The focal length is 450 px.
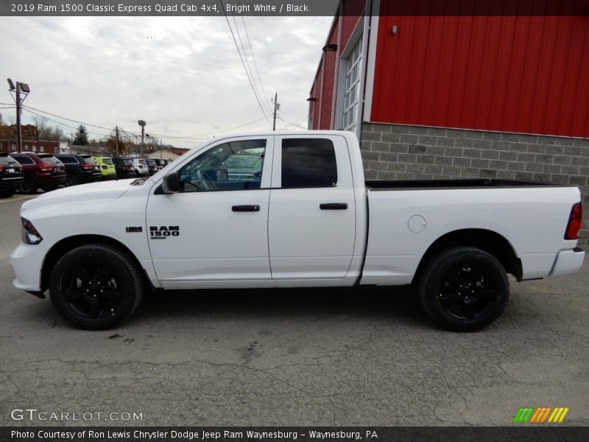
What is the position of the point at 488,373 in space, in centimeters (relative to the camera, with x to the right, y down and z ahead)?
(152, 120, 350)

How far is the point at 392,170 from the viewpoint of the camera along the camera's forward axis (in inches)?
342

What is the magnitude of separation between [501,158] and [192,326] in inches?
272

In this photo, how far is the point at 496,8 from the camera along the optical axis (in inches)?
321

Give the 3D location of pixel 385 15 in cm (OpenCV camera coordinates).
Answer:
(169, -381, 830)

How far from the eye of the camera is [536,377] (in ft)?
11.3

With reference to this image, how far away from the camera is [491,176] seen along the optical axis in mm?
8672

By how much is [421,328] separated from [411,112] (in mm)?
5249

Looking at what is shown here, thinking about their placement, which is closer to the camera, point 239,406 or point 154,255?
point 239,406

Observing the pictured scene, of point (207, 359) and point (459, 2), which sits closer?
point (207, 359)

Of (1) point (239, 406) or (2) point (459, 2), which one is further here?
(2) point (459, 2)

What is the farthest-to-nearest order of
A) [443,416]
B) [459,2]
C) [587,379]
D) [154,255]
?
[459,2], [154,255], [587,379], [443,416]

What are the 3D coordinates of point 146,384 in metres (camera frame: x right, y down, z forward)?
(-1.08, 1.19, 3.26)

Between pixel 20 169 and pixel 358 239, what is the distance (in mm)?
15902

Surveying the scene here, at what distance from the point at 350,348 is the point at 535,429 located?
152cm

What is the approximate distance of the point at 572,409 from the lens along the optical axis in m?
3.01

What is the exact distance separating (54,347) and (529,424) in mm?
3719

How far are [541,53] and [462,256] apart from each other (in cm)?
611

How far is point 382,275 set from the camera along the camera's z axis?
4.30 m

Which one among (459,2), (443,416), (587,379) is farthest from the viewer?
(459,2)

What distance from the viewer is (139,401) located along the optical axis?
3.04 meters

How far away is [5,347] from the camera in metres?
3.85

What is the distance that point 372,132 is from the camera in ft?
28.1
